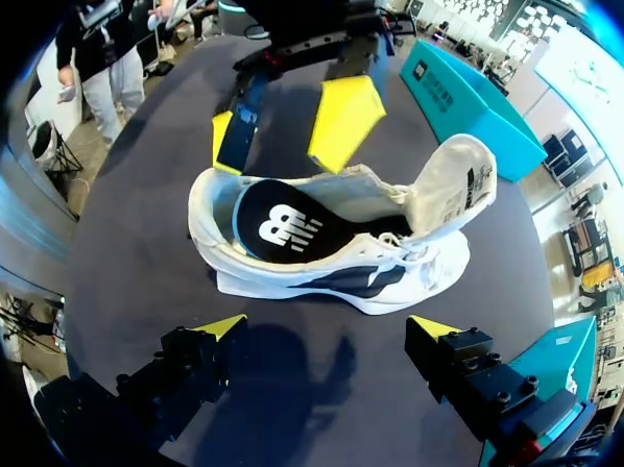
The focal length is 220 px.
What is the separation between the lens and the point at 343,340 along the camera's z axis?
20.4 cm

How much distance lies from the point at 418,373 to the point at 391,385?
3.8cm

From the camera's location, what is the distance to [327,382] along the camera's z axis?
18.4 cm

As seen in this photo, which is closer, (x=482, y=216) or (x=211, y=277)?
(x=211, y=277)

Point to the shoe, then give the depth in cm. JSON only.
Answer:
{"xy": [398, 279], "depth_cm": 17.9}

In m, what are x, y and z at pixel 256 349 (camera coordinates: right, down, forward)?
(-0.056, 0.113, 0.189)

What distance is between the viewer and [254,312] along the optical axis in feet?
0.667

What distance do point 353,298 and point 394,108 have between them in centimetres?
40.4

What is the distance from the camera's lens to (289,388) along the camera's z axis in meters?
0.177

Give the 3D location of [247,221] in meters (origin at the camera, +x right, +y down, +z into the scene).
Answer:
(-0.043, -0.008, 0.144)

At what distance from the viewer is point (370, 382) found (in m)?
0.188

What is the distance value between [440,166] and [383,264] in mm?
84

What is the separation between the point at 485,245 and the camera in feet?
0.940

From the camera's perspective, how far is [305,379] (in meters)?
0.183

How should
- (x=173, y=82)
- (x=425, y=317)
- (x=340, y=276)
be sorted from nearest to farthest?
1. (x=340, y=276)
2. (x=425, y=317)
3. (x=173, y=82)

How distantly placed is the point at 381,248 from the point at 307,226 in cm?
6.2

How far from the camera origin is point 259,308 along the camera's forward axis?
206 mm

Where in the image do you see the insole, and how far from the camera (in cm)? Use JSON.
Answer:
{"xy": [284, 225], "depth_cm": 16.0}

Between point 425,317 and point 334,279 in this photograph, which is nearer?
point 334,279
